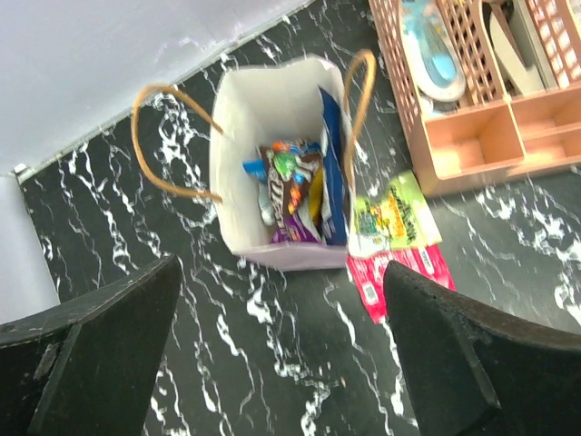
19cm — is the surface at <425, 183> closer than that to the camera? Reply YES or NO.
NO
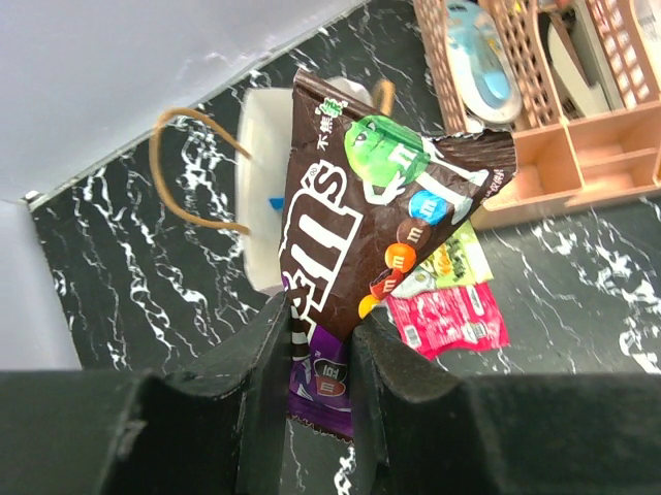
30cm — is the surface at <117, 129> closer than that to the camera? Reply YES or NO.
NO
